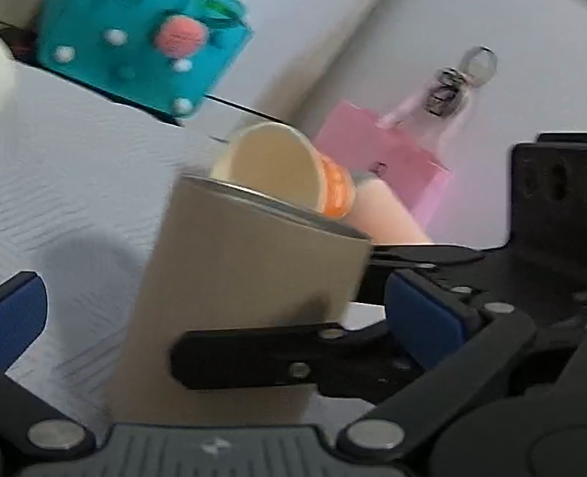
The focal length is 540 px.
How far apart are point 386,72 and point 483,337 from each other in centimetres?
116.4

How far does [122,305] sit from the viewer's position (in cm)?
25.4

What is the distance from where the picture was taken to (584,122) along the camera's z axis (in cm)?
84.7

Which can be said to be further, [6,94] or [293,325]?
[6,94]

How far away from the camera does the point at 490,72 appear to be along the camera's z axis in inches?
39.14

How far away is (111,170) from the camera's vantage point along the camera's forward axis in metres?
0.333

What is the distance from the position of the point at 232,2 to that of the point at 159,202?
1.888 feet

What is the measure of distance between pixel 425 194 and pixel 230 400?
0.839m

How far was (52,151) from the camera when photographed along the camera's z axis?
30.2 cm

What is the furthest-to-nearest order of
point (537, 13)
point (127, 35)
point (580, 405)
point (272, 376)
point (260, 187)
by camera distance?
point (537, 13)
point (127, 35)
point (260, 187)
point (272, 376)
point (580, 405)

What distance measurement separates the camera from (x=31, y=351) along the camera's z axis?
0.197 metres

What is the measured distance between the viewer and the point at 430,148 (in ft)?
3.369

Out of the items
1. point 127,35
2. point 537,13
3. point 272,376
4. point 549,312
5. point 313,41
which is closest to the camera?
point 272,376

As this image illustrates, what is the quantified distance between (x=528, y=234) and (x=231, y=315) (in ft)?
0.478

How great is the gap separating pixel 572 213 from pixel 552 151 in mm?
29

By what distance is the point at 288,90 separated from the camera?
1.256 meters

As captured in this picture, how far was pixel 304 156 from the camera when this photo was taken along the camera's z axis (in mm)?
352

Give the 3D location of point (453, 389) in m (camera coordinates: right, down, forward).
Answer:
(0.024, 0.023, 0.077)

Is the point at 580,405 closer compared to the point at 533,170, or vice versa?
the point at 580,405

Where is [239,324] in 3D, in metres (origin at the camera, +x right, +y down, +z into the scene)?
(-0.015, 0.026, 0.161)

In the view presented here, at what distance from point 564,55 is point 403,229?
2.158 feet

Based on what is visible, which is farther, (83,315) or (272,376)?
(83,315)

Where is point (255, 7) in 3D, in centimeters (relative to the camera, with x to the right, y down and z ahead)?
(-6.8, -46.1, 102.0)
